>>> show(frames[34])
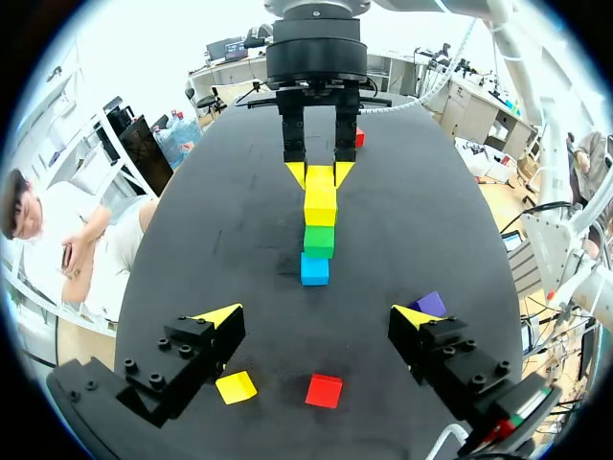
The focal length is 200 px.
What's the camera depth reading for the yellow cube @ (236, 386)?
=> around 15.1 cm
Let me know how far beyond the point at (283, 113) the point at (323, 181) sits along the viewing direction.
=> around 4.1 cm
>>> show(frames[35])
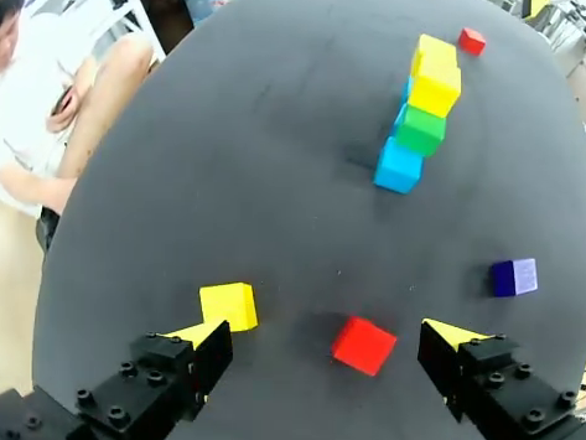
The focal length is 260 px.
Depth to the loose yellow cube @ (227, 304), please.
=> around 16.0 cm
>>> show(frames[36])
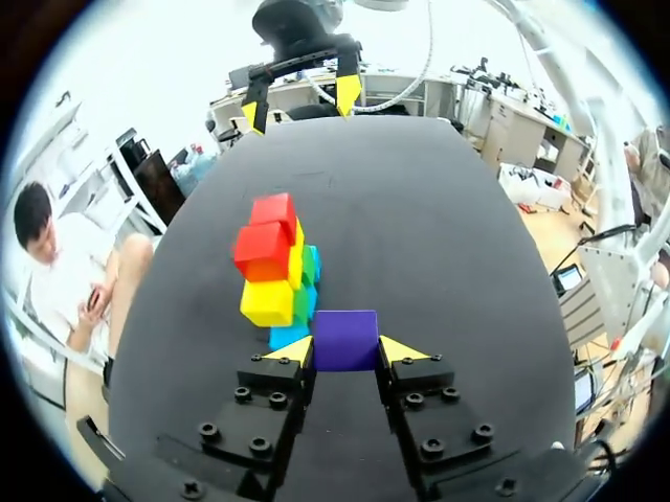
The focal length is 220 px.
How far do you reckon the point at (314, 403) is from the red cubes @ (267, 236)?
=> around 15.7 cm
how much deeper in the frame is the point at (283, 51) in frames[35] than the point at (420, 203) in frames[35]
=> around 6.7 cm
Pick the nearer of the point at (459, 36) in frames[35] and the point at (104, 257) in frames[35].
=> the point at (104, 257) in frames[35]
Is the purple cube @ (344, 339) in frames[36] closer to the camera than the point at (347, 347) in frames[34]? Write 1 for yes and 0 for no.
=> 1
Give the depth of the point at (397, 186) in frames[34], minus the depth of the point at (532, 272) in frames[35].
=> 17.7 cm
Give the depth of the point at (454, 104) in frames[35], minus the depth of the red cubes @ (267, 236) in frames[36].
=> 9.3 cm
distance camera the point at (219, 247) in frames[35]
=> around 20.2 cm
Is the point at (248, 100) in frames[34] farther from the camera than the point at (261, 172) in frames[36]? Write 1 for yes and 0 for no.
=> 1
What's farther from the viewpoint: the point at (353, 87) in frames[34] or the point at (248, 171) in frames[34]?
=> the point at (248, 171) in frames[34]
